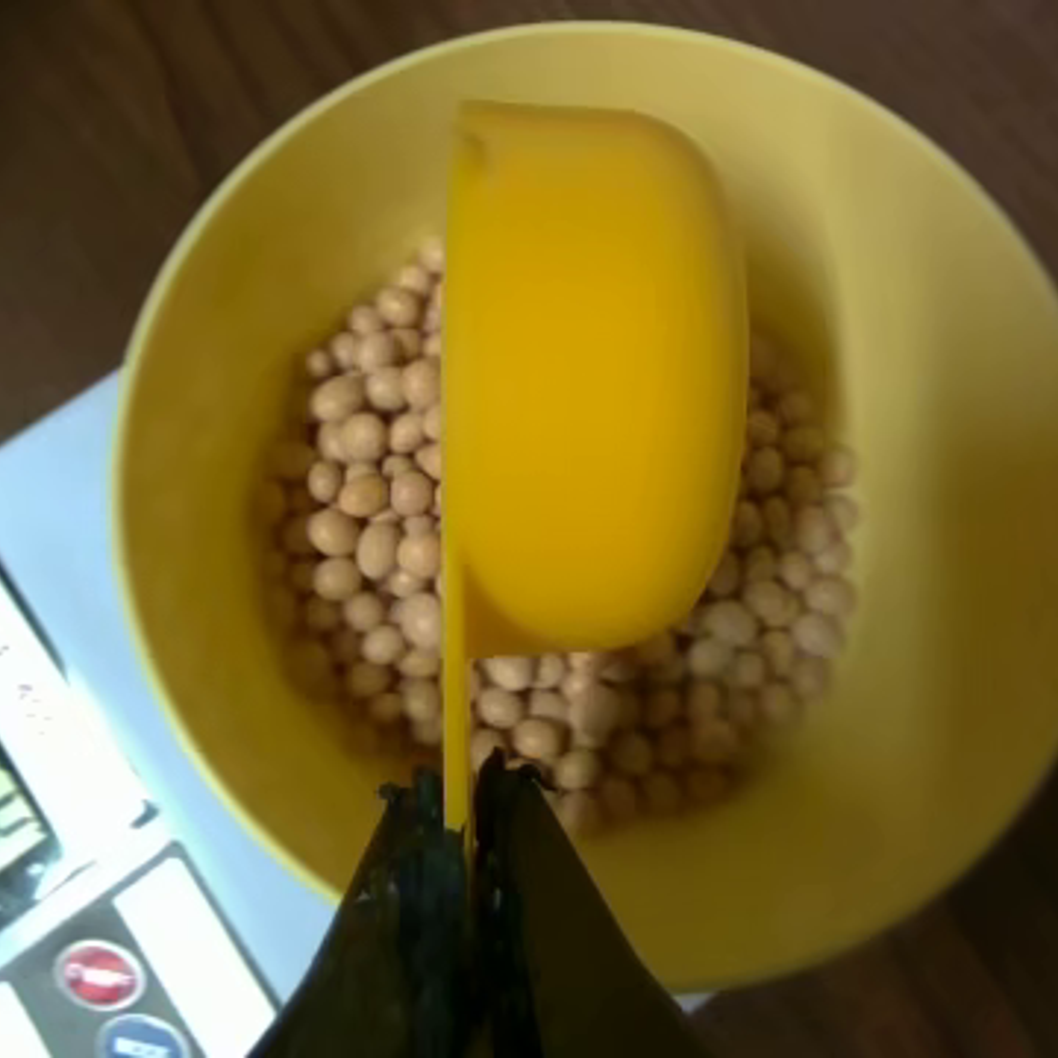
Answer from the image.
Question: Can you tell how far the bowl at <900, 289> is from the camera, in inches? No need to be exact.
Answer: approx. 5 inches

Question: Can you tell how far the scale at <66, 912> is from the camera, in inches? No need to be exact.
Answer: approx. 6 inches

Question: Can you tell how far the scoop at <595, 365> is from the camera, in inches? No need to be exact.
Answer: approx. 4 inches

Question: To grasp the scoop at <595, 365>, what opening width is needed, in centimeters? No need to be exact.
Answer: approx. 3 centimeters

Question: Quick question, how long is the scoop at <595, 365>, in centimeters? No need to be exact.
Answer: approx. 6 centimeters

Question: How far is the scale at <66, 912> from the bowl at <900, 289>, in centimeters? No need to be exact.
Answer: approx. 16 centimeters

